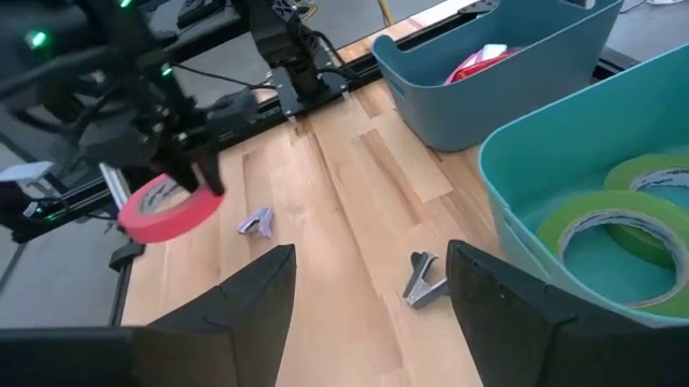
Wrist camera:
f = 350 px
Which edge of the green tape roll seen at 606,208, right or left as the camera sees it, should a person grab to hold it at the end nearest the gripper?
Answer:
Left
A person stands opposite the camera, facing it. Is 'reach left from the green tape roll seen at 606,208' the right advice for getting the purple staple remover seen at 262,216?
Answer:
No
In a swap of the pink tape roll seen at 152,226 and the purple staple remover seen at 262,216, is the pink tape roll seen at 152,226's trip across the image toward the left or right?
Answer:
Right
